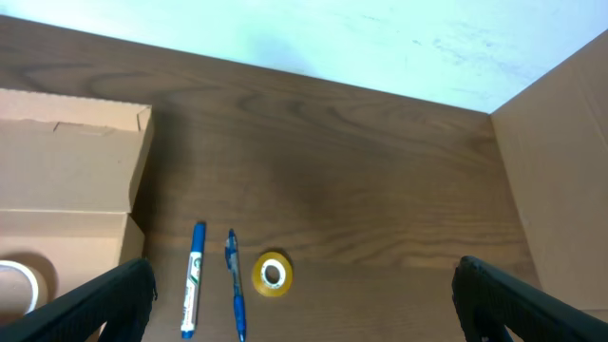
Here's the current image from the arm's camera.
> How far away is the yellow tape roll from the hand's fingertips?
34.1 cm.
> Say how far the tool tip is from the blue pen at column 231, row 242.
35.9 cm.
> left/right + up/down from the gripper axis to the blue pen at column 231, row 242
Left 10.0 cm and down 20.2 cm.
